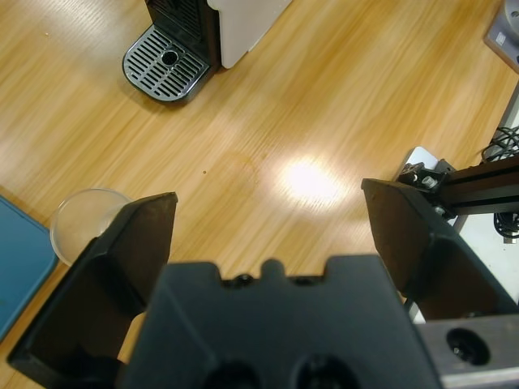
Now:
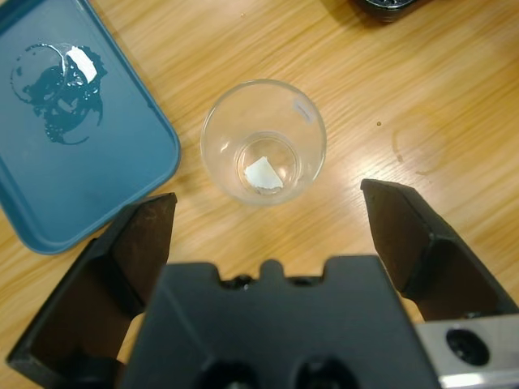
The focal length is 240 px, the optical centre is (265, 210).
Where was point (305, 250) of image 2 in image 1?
hidden
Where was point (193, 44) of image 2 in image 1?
[42, 158]
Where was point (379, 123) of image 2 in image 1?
[204, 172]
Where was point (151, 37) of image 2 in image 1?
[6, 164]
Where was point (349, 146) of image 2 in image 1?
[189, 194]
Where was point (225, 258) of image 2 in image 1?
hidden
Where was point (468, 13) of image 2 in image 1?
[240, 77]
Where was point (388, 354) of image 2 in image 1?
on the gripper
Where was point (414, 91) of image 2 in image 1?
[220, 143]
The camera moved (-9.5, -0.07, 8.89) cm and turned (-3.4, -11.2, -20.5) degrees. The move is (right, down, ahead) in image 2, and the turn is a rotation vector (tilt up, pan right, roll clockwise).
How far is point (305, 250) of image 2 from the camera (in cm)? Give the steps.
Match in image 1: hidden, so can't triangulate
Estimated depth ≈ 21.8 cm
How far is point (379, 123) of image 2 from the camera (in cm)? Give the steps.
Match in image 1: (204, 172)
Lens distortion: small
Corrected for the turn = (204, 172) rotated by (3.4, 11.2, 20.5) degrees = (270, 148)
Shift in x = 270 - 379 = -109 px
Pixels from centre = 270 - 265 = 5 px
Depth = (focal length * move right - pixels from centre * move ahead) / shift = (240 * (-9.5) - 5 * 8.89) / (-109) = (-2280 - 44.45) / (-109) = -2324.45 / (-109) = 21.3 cm
